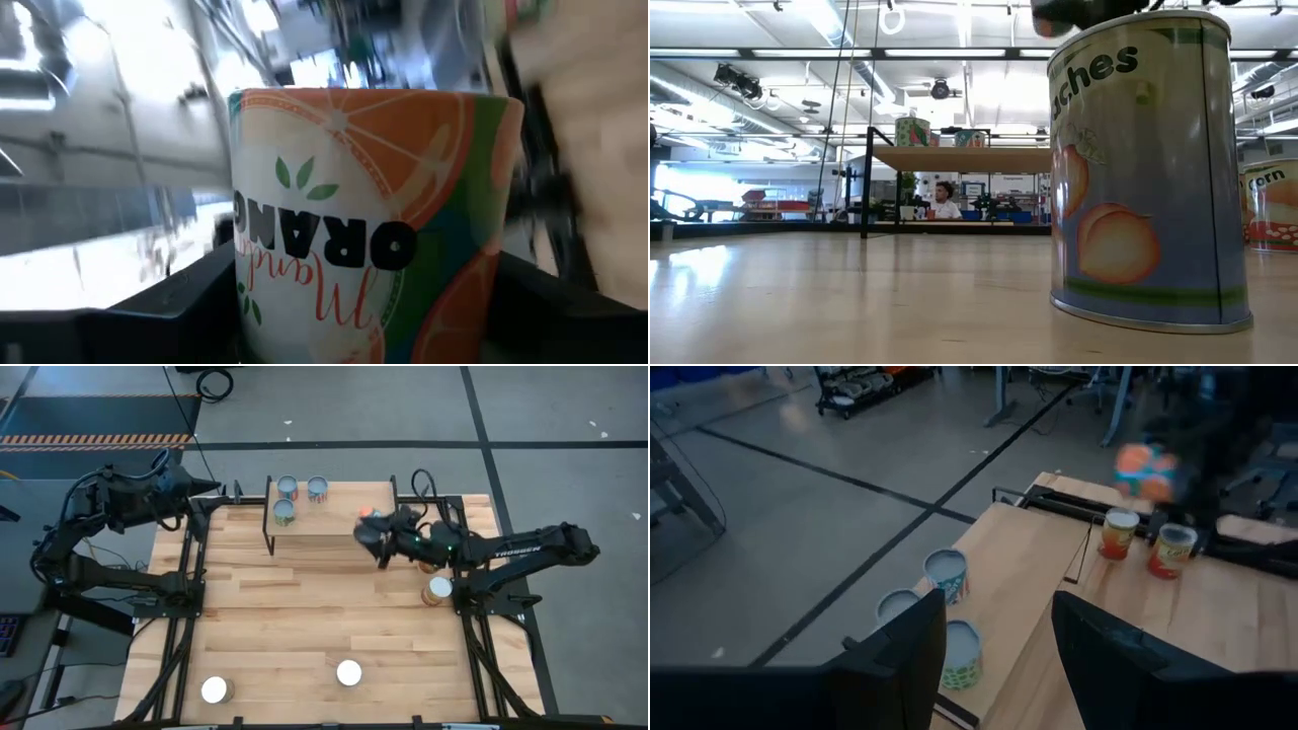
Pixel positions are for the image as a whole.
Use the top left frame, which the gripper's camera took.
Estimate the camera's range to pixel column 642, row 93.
About 38.3 centimetres from the camera.
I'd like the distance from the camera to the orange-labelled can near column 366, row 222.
I'd say 6.0 centimetres.
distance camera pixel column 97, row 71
Its depth is about 240.4 centimetres.
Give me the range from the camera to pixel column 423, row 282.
Around 6.2 centimetres.
